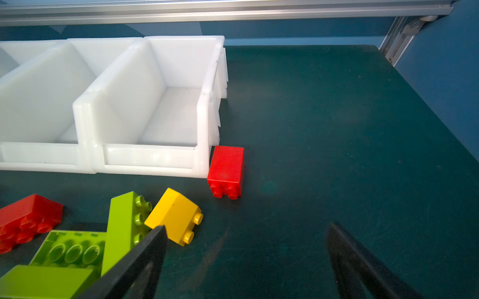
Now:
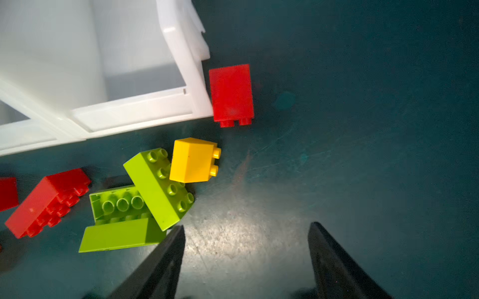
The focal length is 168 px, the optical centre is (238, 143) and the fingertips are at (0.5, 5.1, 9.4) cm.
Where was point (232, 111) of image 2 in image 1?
[224, 175]
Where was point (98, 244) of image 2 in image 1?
[13, 289]
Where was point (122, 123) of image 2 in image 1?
[134, 164]
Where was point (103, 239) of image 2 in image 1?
[24, 283]
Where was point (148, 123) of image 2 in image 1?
[153, 170]
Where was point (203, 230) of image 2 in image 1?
out of view
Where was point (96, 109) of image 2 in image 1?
[124, 147]
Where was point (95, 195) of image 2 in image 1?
[55, 233]
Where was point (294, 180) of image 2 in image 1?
[271, 275]
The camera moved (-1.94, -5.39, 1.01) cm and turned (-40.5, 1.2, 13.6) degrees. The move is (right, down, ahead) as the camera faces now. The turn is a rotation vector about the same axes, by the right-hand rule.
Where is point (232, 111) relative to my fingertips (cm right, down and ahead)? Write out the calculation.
In image 1: (224, 175)
Lens distortion: small, but non-square pixels can throw off triangulation
Depth by eye ~ 13.1 cm
Right of the camera ~ -0.5 cm
Down from the camera ~ -2.3 cm
From the fingertips = (right, down, depth) - fingertips = (-0.5, -2.3, 13.1) - (0.5, 5.1, 9.4) = (-1.0, -7.4, 3.7) cm
Between the fingers? no
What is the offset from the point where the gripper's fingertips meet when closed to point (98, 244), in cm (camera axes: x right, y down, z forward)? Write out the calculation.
In image 1: (13, 289)
Lens distortion: small
With the camera's turn undone = (13, 289) rotated by (40.5, -1.2, -13.6) degrees = (92, 178)
Shift in y = 178 - 244 = -66 px
Pixels from centre = 178 - 143 = 35 px
Depth = (focal length * move down - pixels from centre * move ahead) / shift = (168 * (-5.39) - 35 * 1.01) / (-66) = (-905.52 - 35.35) / (-66) = -940.87 / (-66) = 14.3 cm
Right of the camera ~ -12.0 cm
Down from the camera ~ 8.1 cm
From the fingertips = (right, down, depth) - fingertips = (-12.0, 8.1, 14.3) - (0.5, 5.1, 9.4) = (-12.5, 3.0, 4.9) cm
Between the fingers? no
